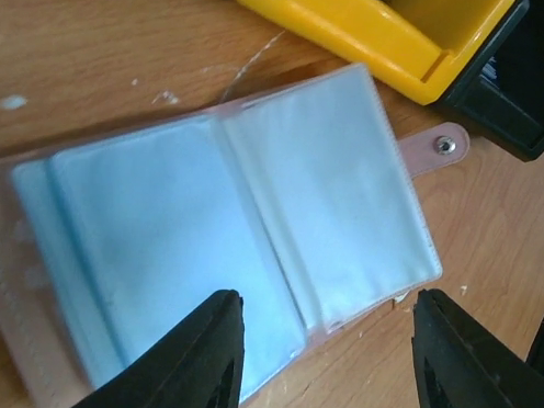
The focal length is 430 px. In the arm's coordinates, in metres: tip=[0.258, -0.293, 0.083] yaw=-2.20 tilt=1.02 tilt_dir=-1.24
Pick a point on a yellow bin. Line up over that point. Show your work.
Yellow bin: at (418, 35)
Where the gripper would land: (183, 315)
Gap right in the picture ≈ 0.080 m
Gap up in the picture ≈ 0.124 m
Picture right, in the arm's axes = (cos(yaw), sin(yaw)) = (cos(-2.20), sin(-2.20)) = (-0.589, -0.808)
Picture up, in the arm's axes = (-sin(yaw), cos(yaw)) = (0.808, -0.589)
Move = gap right · picture right + gap up · picture up = 0.080 · (-0.589, -0.808) + 0.124 · (0.808, -0.589) = (0.053, -0.138) m
Target = tip + move = (0.258, -0.293) + (0.053, -0.138) = (0.311, -0.431) m
Distance to move = √(0.053² + (-0.138)²) = 0.148 m
Lined up before moving (within 0.02 m)? 0.148 ≥ 0.02, so no
